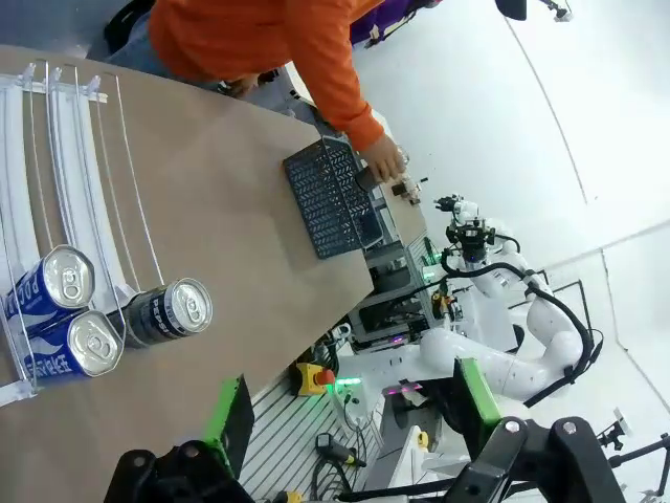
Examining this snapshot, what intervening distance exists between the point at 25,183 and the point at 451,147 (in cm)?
439.6

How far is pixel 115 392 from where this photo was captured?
378 millimetres

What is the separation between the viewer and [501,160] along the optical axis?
3939mm

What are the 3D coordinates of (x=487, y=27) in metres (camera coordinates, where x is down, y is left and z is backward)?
(-2.955, -1.759, -3.705)

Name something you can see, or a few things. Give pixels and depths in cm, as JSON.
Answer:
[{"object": "dispenser", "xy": [63, 178], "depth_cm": 37.3}]

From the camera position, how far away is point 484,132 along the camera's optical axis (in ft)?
13.050

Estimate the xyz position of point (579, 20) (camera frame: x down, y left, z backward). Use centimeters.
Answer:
(-298.1, -281.9, -314.6)

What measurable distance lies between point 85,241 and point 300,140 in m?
0.819

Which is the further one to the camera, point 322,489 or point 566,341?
point 322,489

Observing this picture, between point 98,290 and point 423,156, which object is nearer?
point 98,290

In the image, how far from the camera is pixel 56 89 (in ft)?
1.219

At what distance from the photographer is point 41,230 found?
33.6 cm

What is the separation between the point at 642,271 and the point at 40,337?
4.713m

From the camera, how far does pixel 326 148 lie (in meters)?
0.892

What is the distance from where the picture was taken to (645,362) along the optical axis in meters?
2.890

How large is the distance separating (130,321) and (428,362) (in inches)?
31.31

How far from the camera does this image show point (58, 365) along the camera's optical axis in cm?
24.1

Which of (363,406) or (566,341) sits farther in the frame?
(363,406)
